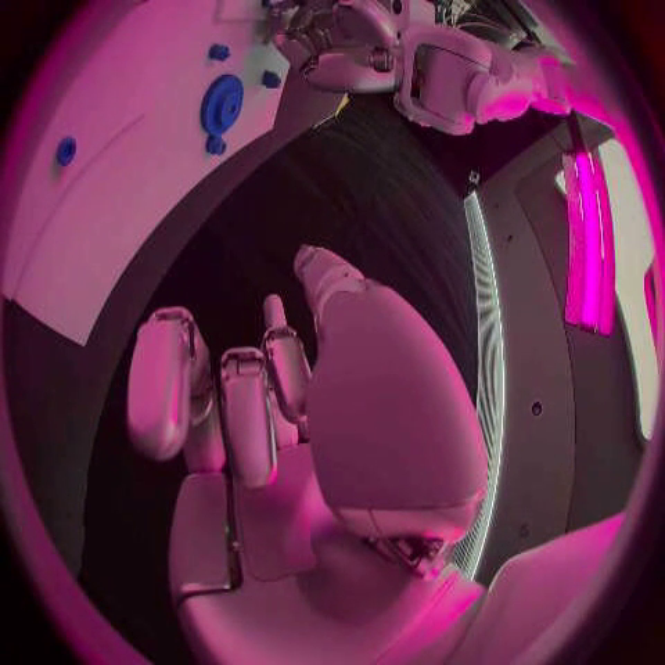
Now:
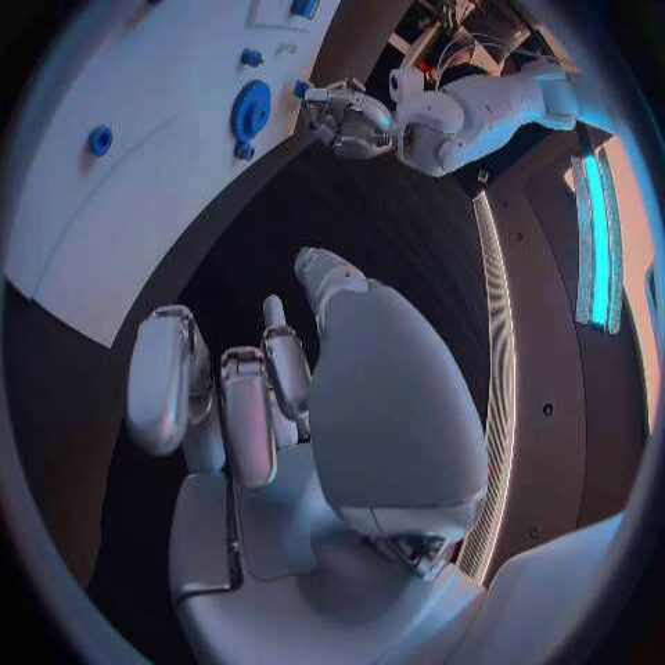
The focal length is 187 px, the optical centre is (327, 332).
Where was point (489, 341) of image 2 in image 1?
[478, 341]
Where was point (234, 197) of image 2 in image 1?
[210, 193]
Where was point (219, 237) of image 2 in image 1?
[195, 234]
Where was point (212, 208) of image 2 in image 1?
[185, 204]
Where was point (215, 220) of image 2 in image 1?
[189, 217]
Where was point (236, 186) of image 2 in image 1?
[210, 182]
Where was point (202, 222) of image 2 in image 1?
[176, 218]
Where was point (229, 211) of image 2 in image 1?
[204, 207]
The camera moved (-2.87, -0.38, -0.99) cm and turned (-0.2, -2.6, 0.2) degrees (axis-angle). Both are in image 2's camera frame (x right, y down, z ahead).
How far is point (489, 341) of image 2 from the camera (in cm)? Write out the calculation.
In image 1: (478, 341)
Lens distortion: too large to triangulate
Estimated depth ≈ 111.3 cm
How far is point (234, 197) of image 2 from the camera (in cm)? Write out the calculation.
In image 1: (210, 193)
Lens distortion: too large to triangulate
Estimated depth ≈ 25.3 cm
